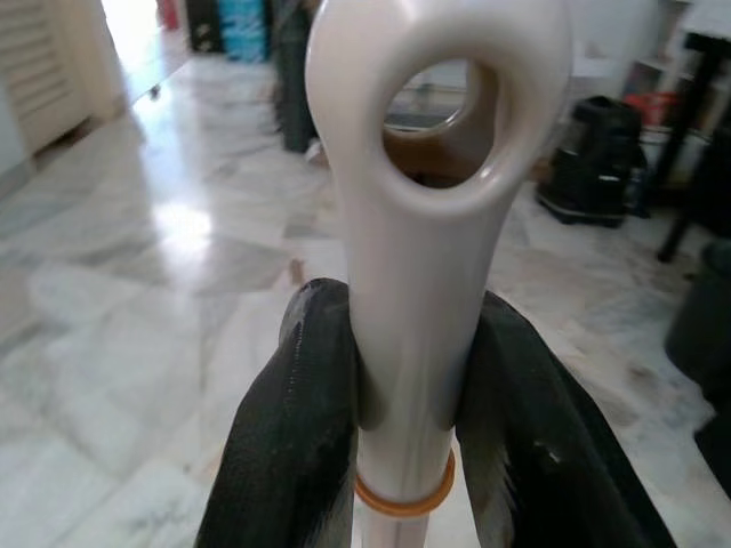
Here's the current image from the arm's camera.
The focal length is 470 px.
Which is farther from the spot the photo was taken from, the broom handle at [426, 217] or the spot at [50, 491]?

the spot at [50, 491]

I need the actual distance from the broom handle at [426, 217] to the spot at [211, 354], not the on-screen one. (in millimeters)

around 1068 millimeters

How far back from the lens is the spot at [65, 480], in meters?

around 0.805 meters

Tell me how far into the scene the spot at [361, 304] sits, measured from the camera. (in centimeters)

around 7.0 centimeters

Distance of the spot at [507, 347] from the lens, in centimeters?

around 7.4 centimeters

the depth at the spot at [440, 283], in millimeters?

around 63 millimeters

